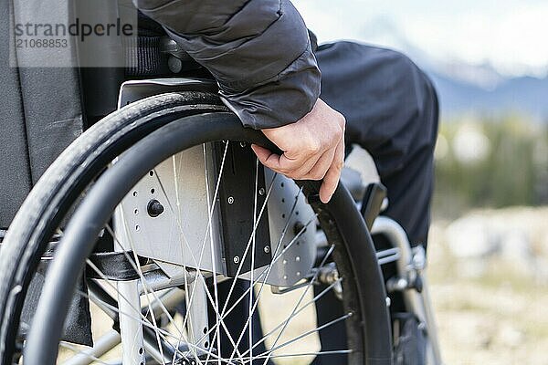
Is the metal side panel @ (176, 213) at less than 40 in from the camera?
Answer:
No
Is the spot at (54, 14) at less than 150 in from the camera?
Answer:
Yes
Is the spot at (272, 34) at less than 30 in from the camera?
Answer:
No
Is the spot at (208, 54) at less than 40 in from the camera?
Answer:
No
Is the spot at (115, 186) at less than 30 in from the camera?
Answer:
No
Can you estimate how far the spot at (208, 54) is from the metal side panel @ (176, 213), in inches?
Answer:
10.4 in
